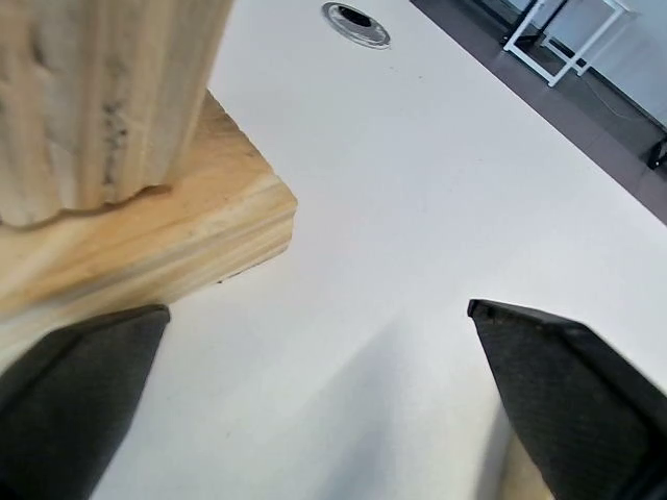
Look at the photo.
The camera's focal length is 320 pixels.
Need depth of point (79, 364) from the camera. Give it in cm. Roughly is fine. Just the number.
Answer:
6
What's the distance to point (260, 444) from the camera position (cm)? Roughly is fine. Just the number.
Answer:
10
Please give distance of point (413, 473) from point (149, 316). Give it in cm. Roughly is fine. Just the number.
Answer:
10
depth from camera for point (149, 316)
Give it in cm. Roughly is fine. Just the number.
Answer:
8
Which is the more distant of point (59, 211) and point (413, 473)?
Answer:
point (413, 473)
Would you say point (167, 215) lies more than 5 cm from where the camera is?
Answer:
Yes
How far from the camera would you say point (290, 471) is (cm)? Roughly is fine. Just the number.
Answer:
9
